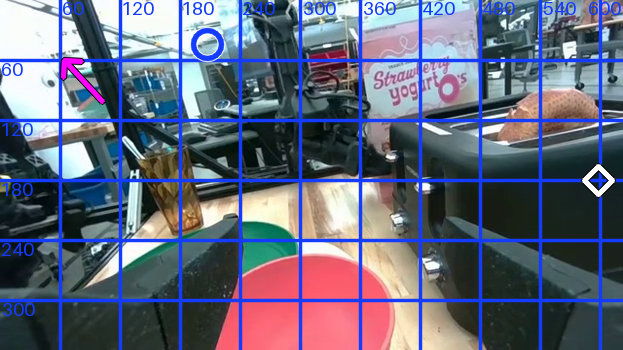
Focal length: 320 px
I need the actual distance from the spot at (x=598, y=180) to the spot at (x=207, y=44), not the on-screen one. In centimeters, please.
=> 490.8 cm
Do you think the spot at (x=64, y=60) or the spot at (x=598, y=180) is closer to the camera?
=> the spot at (x=598, y=180)
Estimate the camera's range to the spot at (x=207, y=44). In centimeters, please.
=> 441.1 cm
